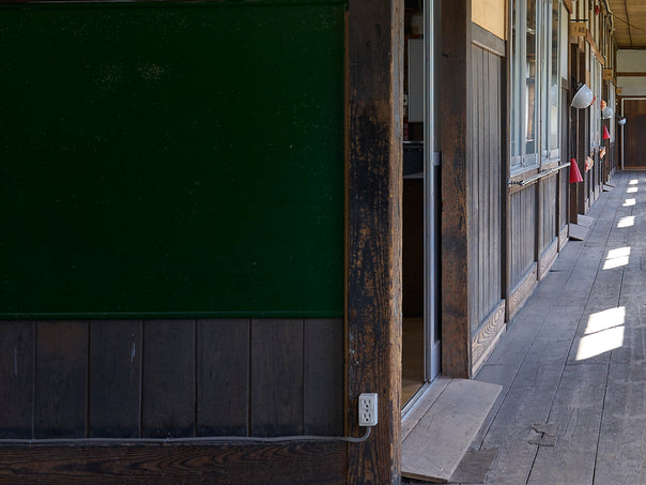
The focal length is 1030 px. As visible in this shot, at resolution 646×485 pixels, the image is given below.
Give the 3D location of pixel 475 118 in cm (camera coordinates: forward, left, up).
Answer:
(470, -70, 57)

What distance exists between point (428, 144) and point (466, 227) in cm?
42

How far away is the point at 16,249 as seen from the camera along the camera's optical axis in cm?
325

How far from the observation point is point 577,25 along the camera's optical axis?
10.8m

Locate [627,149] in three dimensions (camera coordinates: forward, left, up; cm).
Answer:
(2652, -802, 247)

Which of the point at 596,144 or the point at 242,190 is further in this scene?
the point at 596,144

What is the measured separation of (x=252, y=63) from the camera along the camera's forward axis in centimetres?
310

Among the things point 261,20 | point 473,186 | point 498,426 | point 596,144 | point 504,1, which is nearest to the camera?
point 261,20

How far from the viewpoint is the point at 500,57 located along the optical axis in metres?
5.52

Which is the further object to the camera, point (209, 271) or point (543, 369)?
point (543, 369)

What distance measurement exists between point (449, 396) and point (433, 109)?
1.22 metres

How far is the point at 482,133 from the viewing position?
16.2ft

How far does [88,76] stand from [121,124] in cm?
17

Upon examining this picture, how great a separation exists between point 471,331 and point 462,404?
61 centimetres

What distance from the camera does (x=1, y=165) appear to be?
10.6ft

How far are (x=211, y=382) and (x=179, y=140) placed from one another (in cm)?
72

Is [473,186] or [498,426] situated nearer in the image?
[498,426]

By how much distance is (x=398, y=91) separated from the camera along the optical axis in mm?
3091

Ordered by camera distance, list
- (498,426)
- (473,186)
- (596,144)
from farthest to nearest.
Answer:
(596,144), (473,186), (498,426)

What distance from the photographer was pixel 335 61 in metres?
3.06

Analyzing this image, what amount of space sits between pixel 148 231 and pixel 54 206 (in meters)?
0.28

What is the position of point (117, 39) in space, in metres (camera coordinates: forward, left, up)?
(3.16, 0.59, 0.60)

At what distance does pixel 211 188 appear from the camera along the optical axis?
124 inches
